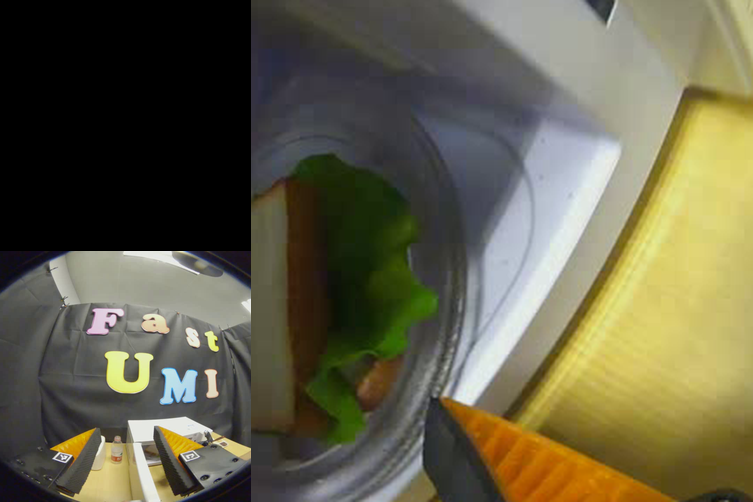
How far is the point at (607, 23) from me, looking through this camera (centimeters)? 15.1
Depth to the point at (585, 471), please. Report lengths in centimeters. 12.0
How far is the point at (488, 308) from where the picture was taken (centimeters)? 21.4
